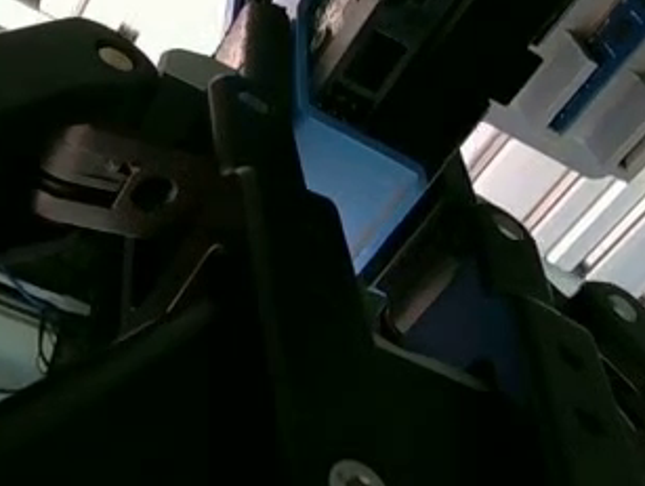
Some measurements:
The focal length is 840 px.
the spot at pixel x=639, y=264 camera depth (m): 0.40
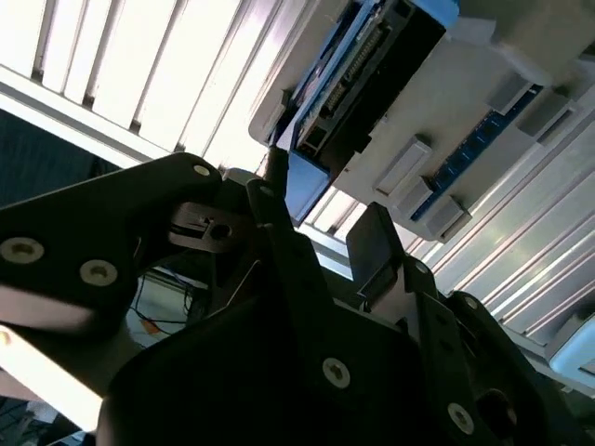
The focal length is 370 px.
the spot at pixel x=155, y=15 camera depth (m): 0.26
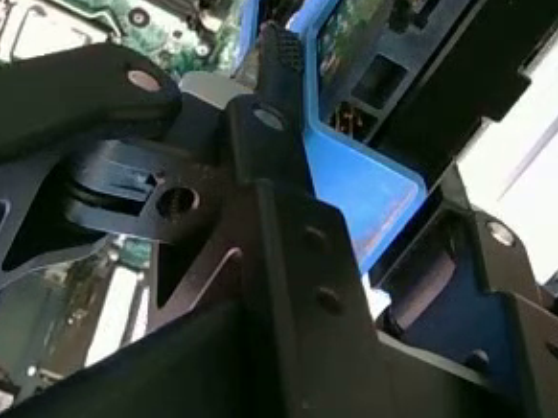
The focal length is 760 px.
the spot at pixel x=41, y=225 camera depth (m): 0.11
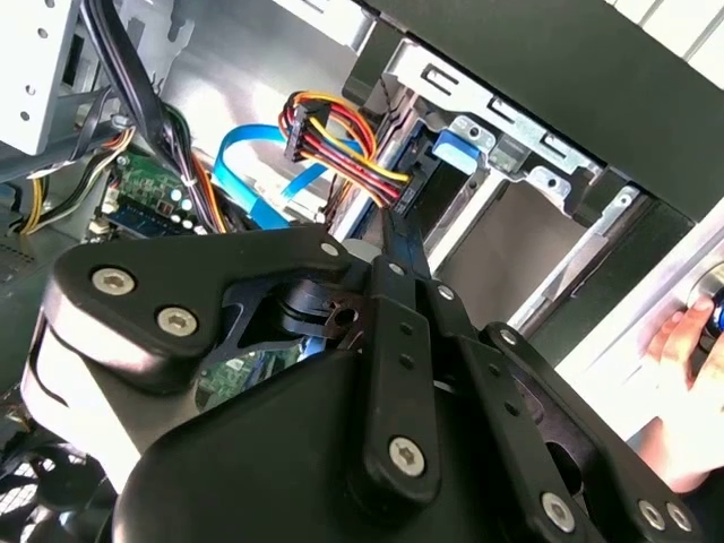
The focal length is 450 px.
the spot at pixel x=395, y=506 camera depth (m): 0.06
